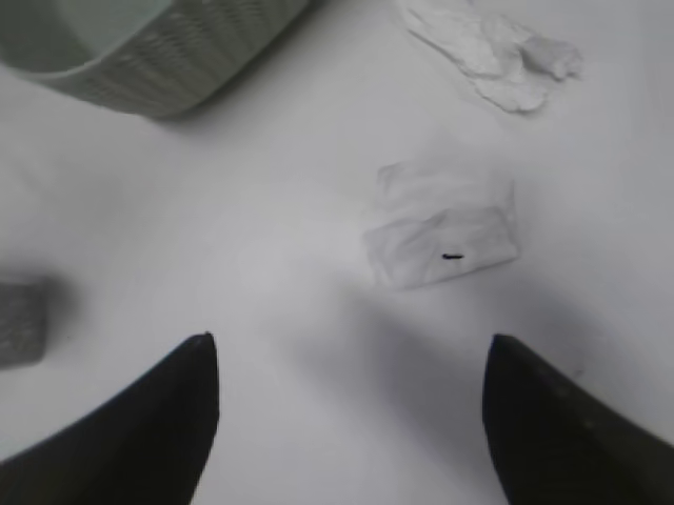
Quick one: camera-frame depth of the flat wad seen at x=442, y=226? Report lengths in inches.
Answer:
9.2
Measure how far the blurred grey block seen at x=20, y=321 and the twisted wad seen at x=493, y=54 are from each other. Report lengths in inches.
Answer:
9.6
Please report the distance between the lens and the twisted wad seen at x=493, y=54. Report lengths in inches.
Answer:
9.5
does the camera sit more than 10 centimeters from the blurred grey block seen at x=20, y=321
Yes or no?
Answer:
yes
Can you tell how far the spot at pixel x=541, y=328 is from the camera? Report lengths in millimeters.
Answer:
232
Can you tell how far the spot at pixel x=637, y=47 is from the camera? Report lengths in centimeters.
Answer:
24.1
